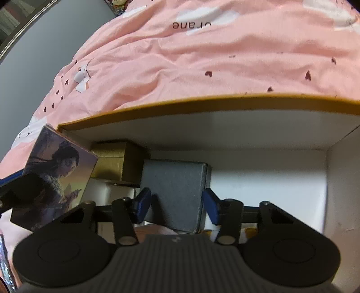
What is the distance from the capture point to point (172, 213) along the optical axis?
168mm

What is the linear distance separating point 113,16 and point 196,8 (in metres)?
1.837

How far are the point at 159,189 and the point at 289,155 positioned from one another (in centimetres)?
15.5

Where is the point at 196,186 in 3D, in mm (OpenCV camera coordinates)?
(19, 34, 167)

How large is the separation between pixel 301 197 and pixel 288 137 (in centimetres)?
7.4

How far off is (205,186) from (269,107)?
0.104 meters

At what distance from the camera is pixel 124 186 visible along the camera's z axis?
210 mm

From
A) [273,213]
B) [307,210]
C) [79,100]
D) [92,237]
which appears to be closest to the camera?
[92,237]

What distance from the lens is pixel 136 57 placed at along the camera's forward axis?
0.295 m

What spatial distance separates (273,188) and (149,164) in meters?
0.145

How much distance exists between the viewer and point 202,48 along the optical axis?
258 millimetres

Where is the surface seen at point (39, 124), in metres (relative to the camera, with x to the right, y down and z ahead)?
(-0.354, -0.072, 0.324)

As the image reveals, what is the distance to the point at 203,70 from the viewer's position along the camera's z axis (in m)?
0.222

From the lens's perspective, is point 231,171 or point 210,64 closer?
point 231,171

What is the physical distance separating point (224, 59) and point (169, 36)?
0.516 feet

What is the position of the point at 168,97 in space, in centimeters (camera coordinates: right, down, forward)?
(-1.1, -7.4, 22.1)

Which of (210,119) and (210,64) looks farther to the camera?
(210,64)

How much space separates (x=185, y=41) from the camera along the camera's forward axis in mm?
275

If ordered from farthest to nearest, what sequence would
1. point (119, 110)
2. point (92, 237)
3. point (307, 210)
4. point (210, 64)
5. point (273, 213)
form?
point (210, 64) > point (307, 210) > point (119, 110) > point (273, 213) > point (92, 237)

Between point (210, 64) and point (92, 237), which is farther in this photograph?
point (210, 64)

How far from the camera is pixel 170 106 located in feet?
0.354

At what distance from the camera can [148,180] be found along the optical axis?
0.624ft

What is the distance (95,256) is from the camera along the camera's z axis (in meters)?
0.045
